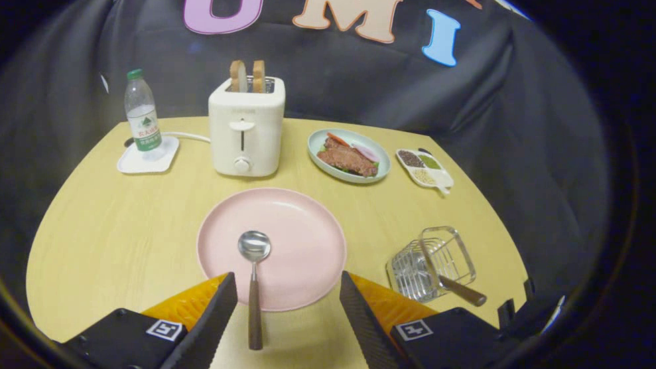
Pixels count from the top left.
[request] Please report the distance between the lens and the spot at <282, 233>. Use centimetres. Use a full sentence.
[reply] In camera coordinates, the spot at <282, 233> has a depth of 31.4 cm.
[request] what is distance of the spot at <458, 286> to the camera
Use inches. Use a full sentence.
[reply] Along the camera's viewing axis, the spot at <458, 286> is 6.9 in out.
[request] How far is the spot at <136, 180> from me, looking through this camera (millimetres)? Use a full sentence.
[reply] From the lens, the spot at <136, 180> is about 302 mm away.
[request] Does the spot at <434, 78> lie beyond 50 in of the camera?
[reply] nope
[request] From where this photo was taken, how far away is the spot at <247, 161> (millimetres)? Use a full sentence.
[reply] The spot at <247, 161> is at a depth of 351 mm.
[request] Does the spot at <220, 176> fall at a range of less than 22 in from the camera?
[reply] yep
